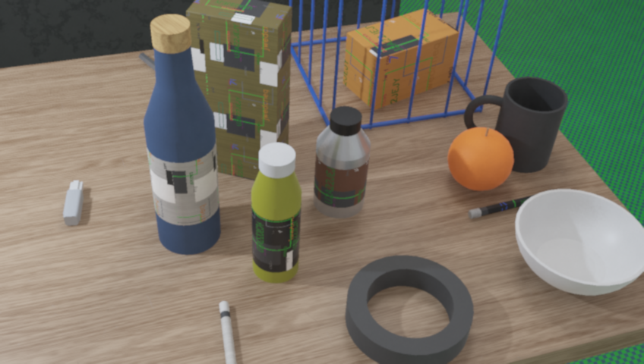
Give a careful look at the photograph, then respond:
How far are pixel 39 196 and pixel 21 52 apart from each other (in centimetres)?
47.0

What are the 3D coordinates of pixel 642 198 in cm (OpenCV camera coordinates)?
(86.3, 4.4, 207.6)

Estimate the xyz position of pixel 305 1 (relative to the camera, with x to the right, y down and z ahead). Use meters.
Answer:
(-0.027, -0.295, 1.257)

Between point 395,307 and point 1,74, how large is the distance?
563 millimetres

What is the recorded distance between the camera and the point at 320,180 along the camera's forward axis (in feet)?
2.475

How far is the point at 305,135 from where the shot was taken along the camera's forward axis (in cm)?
87.1

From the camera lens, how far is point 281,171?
62.6 cm

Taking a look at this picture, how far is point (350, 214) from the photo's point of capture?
2.542ft

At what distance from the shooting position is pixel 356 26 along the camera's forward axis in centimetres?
105.2

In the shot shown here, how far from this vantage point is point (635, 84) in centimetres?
248.1

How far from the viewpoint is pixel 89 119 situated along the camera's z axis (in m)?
0.873

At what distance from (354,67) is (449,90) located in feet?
0.381

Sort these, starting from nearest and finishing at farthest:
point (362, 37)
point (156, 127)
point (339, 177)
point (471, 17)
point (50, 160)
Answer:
point (156, 127) → point (339, 177) → point (50, 160) → point (362, 37) → point (471, 17)

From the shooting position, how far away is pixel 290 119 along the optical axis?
891 millimetres

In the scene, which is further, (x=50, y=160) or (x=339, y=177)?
(x=50, y=160)

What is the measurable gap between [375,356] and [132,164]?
0.343 metres

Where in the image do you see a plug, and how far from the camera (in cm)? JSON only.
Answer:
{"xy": [74, 203], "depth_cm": 75.2}

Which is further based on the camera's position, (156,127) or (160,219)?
(160,219)
